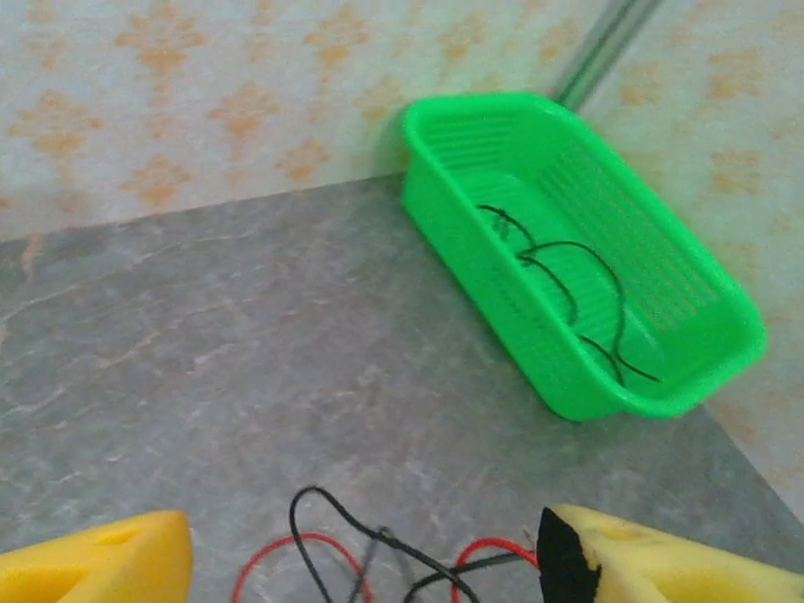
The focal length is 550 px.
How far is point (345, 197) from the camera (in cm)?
57.9
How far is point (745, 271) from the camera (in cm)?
57.2
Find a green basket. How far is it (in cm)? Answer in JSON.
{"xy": [509, 151], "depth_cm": 66.7}
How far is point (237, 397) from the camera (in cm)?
41.5
